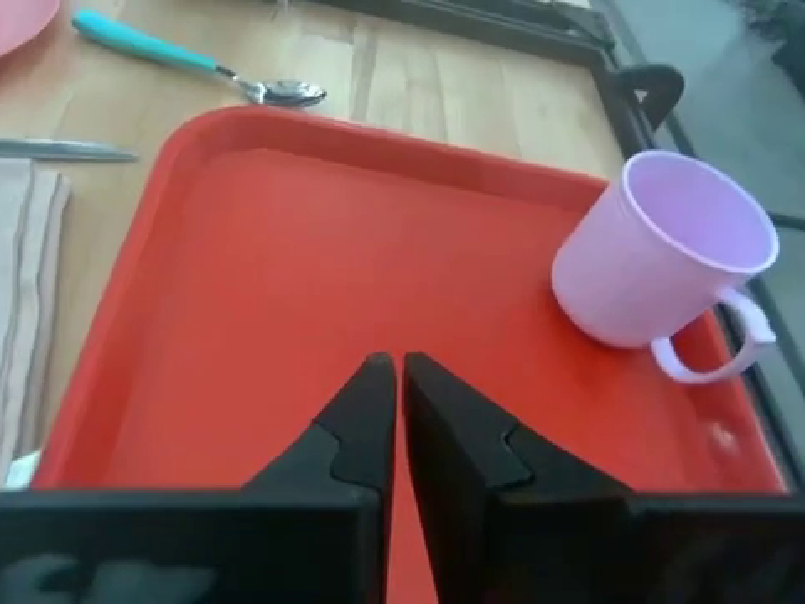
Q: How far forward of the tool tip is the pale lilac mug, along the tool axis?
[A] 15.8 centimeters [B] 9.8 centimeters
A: [A]
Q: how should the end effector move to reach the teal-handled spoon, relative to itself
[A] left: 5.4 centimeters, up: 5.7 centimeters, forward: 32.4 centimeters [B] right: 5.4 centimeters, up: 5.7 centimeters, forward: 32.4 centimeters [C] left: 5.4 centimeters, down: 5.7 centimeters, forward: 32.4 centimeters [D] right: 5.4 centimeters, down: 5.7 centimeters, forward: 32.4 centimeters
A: [A]
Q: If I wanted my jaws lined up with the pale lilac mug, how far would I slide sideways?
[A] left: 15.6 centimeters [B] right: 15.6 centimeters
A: [B]
